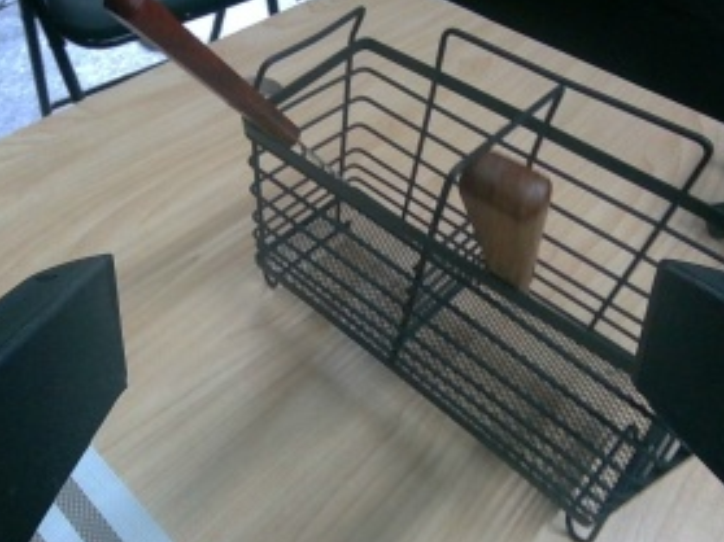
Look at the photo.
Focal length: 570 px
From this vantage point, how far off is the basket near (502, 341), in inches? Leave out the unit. 12.4
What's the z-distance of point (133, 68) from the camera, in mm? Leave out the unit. 1411
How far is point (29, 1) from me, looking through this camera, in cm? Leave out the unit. 84.4
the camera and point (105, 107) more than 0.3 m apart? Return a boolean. true
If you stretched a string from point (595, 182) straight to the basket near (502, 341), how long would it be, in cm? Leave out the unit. 16.8
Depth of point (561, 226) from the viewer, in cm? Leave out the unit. 38.3
